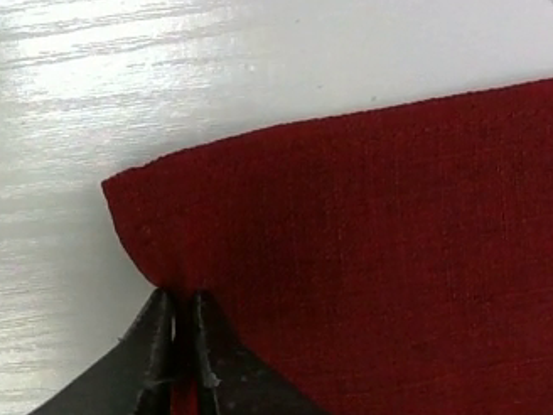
I want to know how far pixel (408, 103) is from the camera. Report lengths in m. Answer in JSON. Answer: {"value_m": 0.156}
I want to know how far pixel (552, 208) is from the camera. Report lengths in m. Answer in JSON. Answer: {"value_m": 0.161}
I want to know how far pixel (348, 238) is from the camera. Report lengths in m. Answer in JSON. Answer: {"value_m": 0.154}
I want to know how far pixel (407, 328) is from the camera. Report lengths in m. Answer in JSON. Answer: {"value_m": 0.158}
